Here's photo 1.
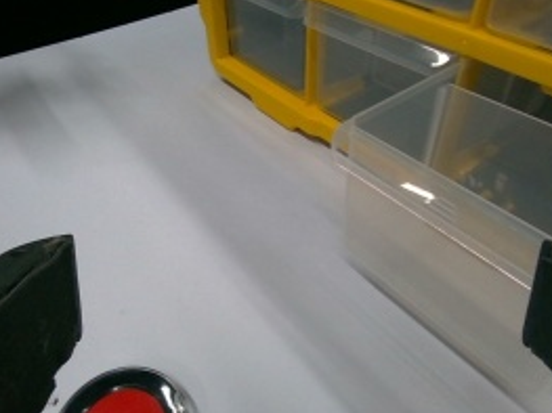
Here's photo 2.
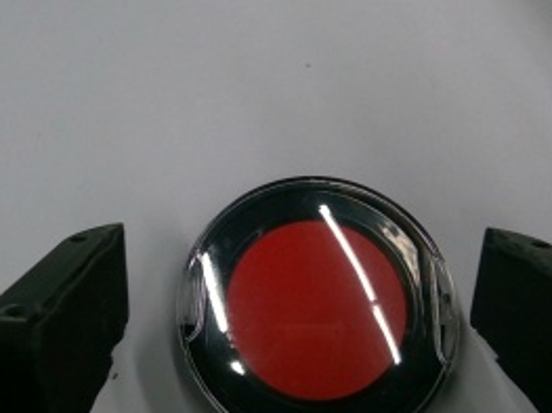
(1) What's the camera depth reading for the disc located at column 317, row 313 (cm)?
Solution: 10.3 centimeters
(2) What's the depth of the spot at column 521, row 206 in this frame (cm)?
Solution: 12.0 centimeters
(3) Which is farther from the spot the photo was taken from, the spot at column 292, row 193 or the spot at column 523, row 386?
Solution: the spot at column 292, row 193
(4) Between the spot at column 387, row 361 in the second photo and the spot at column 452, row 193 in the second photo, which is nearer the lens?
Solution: the spot at column 387, row 361 in the second photo
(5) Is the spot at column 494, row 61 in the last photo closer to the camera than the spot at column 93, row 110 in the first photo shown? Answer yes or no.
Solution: yes
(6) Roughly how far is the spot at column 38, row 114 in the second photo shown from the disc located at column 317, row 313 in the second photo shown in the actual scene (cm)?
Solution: 9.9 centimeters
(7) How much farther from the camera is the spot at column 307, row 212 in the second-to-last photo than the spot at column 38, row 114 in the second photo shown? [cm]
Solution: 17.6 centimeters
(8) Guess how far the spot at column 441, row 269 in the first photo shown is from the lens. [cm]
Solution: 19.2 centimeters
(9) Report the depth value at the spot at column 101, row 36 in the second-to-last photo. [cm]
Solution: 55.3 centimeters
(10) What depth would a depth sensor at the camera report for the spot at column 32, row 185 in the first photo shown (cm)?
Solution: 33.8 centimeters
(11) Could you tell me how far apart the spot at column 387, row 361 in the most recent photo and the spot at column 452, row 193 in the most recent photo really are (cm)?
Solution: 4.8 centimeters
